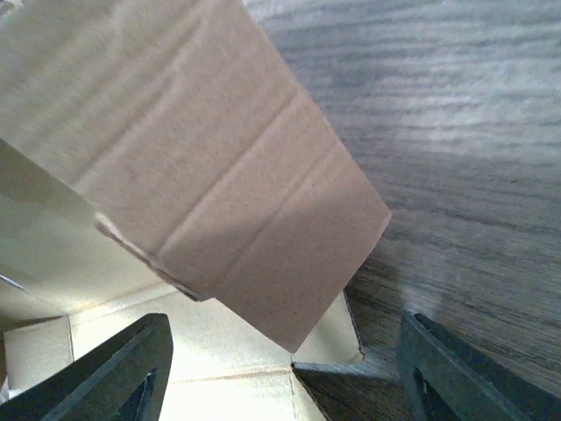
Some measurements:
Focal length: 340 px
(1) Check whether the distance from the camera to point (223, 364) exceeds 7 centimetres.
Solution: Yes
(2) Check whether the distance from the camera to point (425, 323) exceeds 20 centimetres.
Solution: No
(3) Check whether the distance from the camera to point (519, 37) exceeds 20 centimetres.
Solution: No
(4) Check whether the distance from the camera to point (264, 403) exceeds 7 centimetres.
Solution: Yes
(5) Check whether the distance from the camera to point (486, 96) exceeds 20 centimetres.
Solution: No
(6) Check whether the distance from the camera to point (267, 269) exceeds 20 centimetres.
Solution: No
